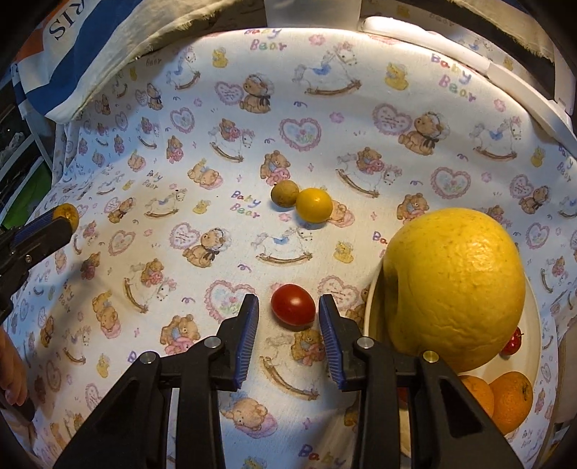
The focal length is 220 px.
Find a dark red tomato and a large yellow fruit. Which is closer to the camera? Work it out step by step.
Dark red tomato: pixel (293, 306), depth ≈ 12.4 cm
Large yellow fruit: pixel (453, 267), depth ≈ 6.7 cm
Compare the depths: 6.7 < 12.4
Closer: large yellow fruit
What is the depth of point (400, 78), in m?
0.098
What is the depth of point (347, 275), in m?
0.155
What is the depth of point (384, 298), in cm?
12.3
